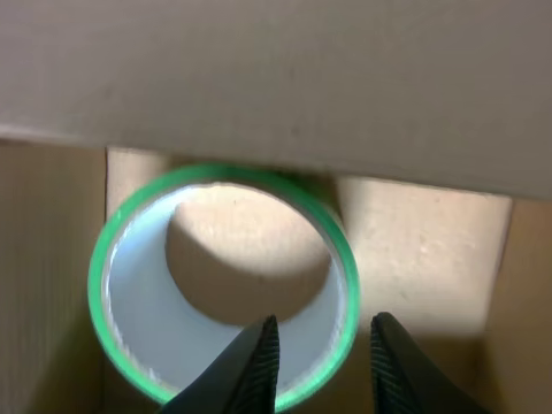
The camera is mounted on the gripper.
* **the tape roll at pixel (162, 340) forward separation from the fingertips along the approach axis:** 1.6 inches
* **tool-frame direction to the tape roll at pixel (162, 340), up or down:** down
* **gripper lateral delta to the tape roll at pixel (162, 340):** left 2.6 inches
